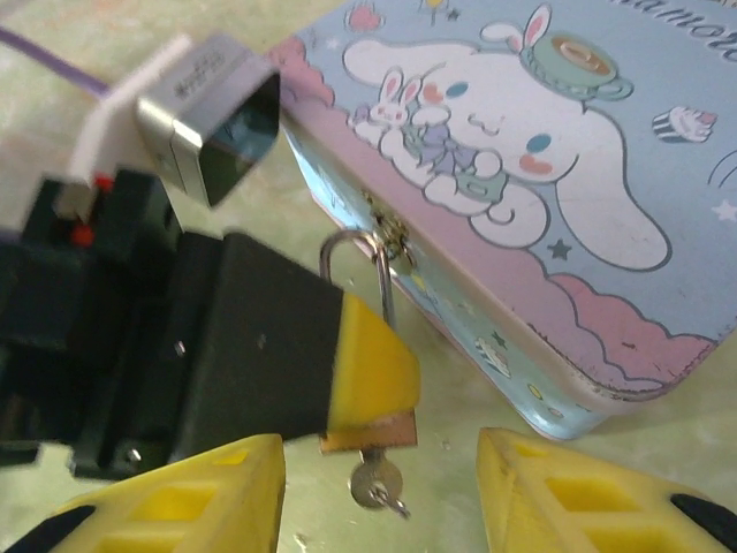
What's the z-distance of the point at (x=562, y=451) from the camera?
=> ~78 millimeters
Work out how far the point at (x=51, y=296) is from the camera's viewpoint.
=> ~83 millimeters
Any idea how far the point at (x=166, y=302) is from the point at (x=51, y=296)?
=> ~29 millimeters
Let me know the depth of the point at (x=235, y=392).
=> ~103 millimeters
What's the length of the vector from the point at (x=341, y=328) to the point at (x=328, y=415)?
=> ~21 millimeters
For this image, determine the depth of the point at (x=341, y=328).
=> ~113 millimeters
Depth estimate for the point at (x=328, y=415), please.
=> ~106 millimeters
